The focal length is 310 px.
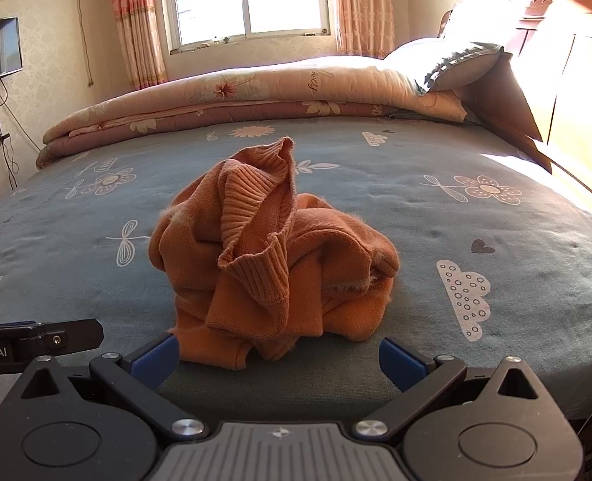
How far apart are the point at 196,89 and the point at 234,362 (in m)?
1.110

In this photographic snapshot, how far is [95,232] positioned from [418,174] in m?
0.677

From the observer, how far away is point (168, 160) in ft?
2.677

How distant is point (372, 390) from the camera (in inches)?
10.22

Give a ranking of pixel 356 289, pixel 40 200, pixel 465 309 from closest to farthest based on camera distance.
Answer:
pixel 356 289 < pixel 465 309 < pixel 40 200

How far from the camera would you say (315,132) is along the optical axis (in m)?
0.931

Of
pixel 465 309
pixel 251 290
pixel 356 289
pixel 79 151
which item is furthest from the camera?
pixel 79 151

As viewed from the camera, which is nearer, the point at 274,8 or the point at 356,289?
the point at 356,289

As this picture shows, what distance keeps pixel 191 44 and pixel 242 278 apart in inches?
113.23

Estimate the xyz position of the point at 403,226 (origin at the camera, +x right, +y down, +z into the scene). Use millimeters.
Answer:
(168, -23, 466)

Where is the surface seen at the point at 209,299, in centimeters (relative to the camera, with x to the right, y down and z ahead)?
(-8.3, 5.6, 28.7)

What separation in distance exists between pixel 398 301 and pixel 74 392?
33.8cm

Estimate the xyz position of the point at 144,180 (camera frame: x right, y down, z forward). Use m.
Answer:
(-0.380, -0.159, 0.716)

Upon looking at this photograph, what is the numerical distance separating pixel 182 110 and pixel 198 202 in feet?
3.432

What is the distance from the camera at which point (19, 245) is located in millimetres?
520

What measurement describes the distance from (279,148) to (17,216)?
0.894 meters

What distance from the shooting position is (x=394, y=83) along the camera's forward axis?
3.306ft

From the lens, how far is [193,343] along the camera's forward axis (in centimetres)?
28.8

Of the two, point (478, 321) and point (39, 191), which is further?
point (39, 191)

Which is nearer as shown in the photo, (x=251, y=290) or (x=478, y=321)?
(x=251, y=290)

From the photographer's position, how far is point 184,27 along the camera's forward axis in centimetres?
224.1

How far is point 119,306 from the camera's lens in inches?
14.20

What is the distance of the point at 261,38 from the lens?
224.6 centimetres
